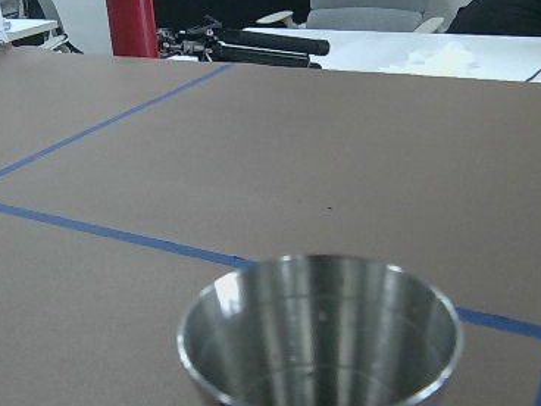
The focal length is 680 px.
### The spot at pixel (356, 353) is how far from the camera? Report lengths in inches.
5.3 in.

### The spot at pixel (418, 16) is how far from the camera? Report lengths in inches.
88.2 in.

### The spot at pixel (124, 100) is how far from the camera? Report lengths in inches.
26.9 in.

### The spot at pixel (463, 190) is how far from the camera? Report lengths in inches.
17.6 in.

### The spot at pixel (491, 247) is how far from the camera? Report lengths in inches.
14.9 in.

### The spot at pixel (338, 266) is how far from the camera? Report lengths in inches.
5.3 in.

